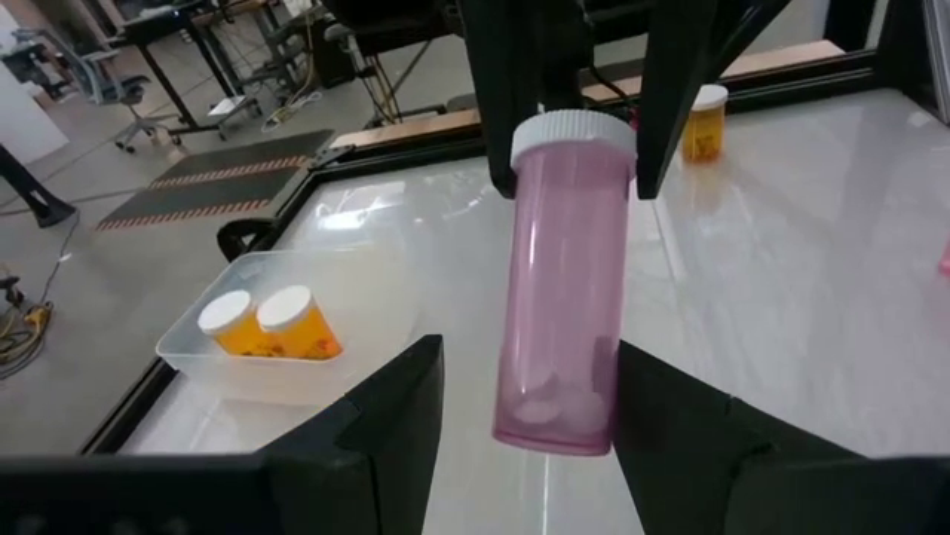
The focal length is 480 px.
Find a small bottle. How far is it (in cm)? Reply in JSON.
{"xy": [291, 320], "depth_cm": 36.9}
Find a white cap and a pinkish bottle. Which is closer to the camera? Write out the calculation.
White cap: at (229, 309), depth: about 39.9 cm
Pinkish bottle: at (575, 143), depth: about 9.7 cm
Comparison: 9.7 < 39.9
Answer: pinkish bottle
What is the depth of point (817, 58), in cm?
58.7
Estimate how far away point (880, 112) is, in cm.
50.4
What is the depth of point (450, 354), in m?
0.40
